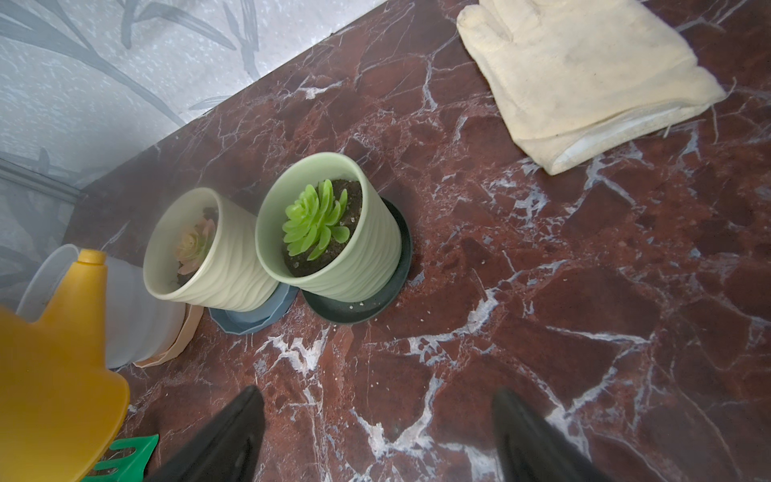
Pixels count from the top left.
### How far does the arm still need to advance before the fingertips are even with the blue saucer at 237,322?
18.2cm

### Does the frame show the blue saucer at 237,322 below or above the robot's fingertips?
above

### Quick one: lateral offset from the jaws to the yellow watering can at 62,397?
left by 21.1cm

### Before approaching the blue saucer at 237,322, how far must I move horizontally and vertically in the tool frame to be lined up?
left by 16.5cm / down by 13.2cm

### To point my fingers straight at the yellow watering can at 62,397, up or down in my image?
down

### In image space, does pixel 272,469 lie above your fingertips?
no

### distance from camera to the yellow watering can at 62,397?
18.1cm

